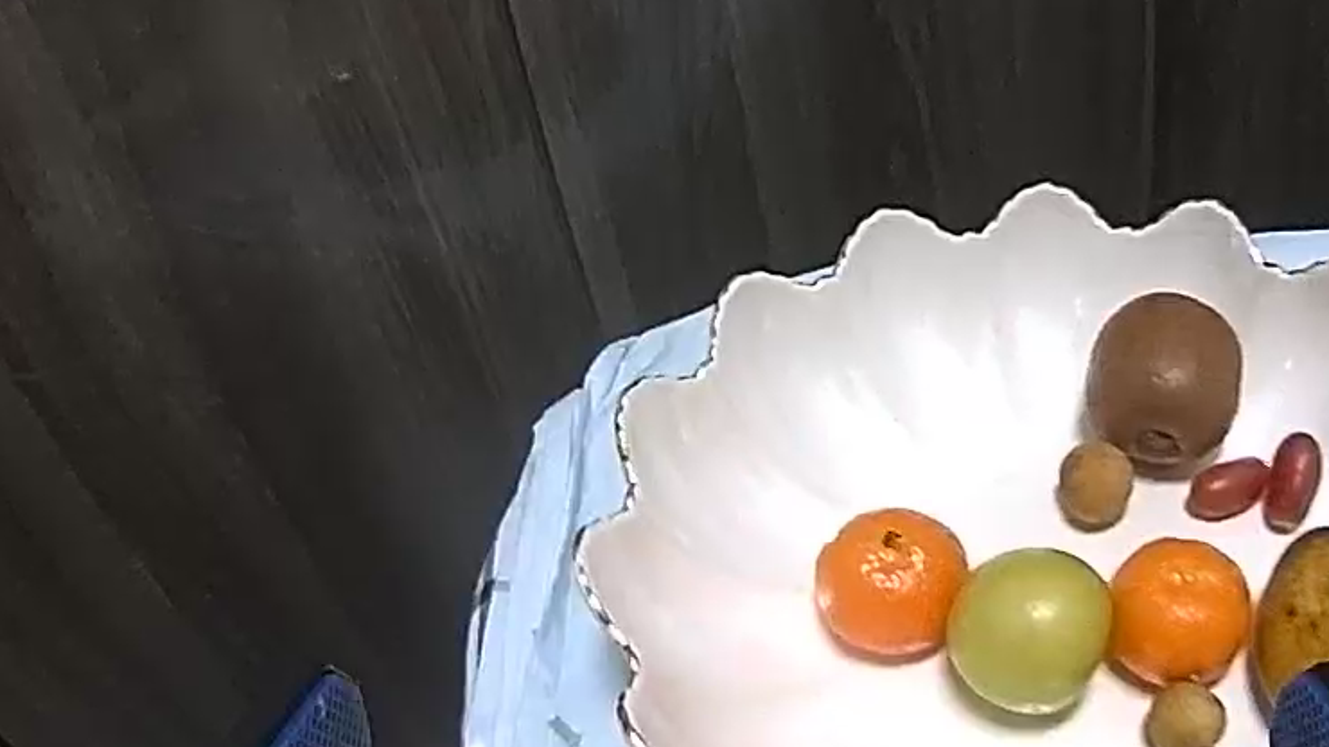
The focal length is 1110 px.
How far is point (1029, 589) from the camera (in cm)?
29.4
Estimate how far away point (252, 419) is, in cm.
45.6
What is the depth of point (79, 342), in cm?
38.8
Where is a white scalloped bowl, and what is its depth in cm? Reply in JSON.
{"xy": [925, 370], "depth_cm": 40.6}
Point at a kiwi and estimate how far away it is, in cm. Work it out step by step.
Location: (1166, 361)
Edge pixels: (1102, 329), (1227, 430)
Size in pixels = sqrt((1227 - 1102)^2 + (430 - 329)^2) = 161 px
Real size ≈ 5.5 cm
Depth = focal length * real size / size in pixels = 1110 * 5.5 / 161 = 37.9 cm
